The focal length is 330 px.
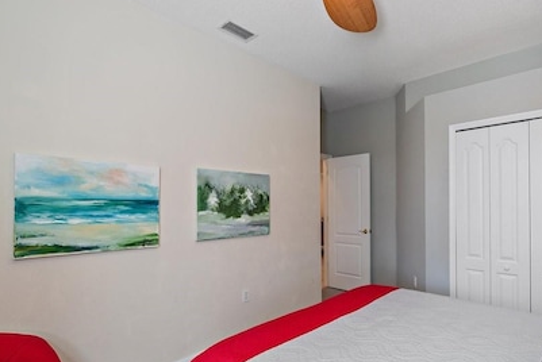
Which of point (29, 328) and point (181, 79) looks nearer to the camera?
point (29, 328)

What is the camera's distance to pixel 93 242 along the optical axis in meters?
2.30

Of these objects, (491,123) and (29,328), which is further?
(491,123)

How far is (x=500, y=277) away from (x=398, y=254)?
1510 mm

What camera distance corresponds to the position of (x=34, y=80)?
221 cm

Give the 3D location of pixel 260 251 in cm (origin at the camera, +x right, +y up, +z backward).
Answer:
(-6, -68, -315)

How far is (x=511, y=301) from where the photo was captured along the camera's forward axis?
2258mm

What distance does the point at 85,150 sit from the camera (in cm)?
232

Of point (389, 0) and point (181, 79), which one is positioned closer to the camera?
point (389, 0)

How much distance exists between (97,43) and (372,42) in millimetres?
2021

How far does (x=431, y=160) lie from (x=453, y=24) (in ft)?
4.00

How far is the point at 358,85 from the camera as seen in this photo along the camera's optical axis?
375cm

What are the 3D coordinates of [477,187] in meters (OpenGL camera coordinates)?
(1.80, -0.05, -2.53)

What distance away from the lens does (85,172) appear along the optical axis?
2.29 meters

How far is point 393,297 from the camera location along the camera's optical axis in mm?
1953

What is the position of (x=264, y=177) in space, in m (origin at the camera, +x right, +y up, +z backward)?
(-0.02, 0.02, -3.21)

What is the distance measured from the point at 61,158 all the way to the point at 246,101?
4.91 ft

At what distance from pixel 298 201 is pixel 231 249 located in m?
0.91

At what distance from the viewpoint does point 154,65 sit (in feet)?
8.69

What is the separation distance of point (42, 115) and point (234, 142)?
4.24 feet

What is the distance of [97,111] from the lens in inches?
94.4
